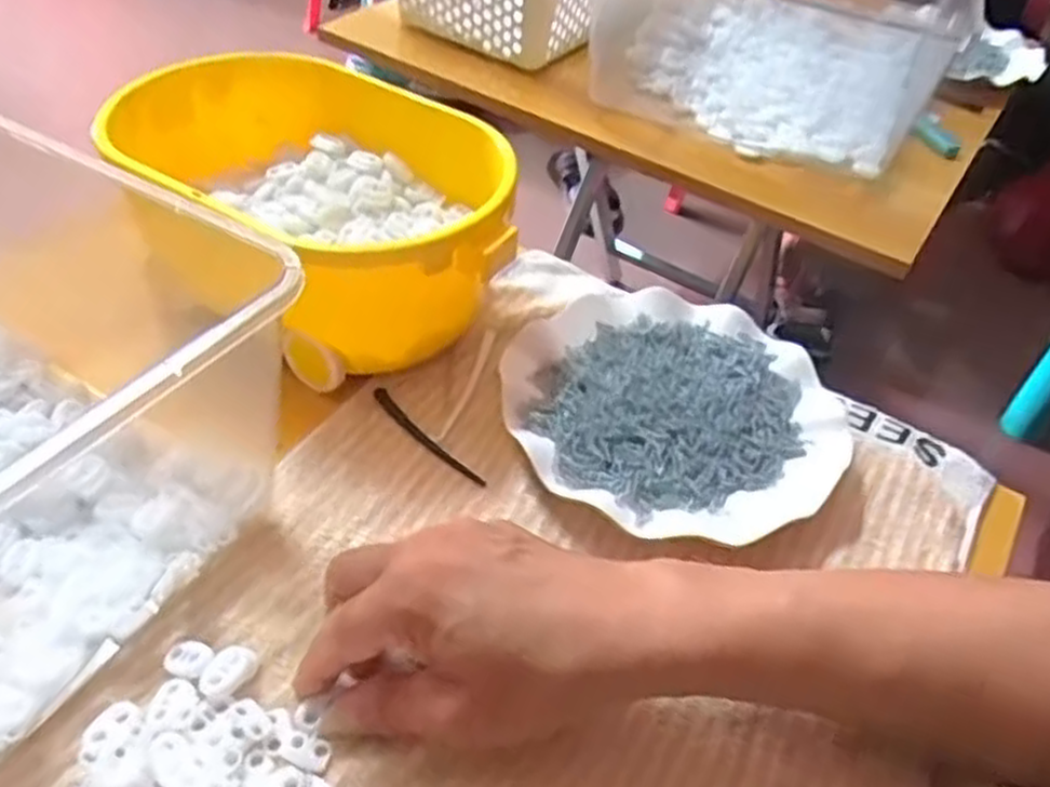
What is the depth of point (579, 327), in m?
0.456
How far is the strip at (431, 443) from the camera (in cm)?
44.8
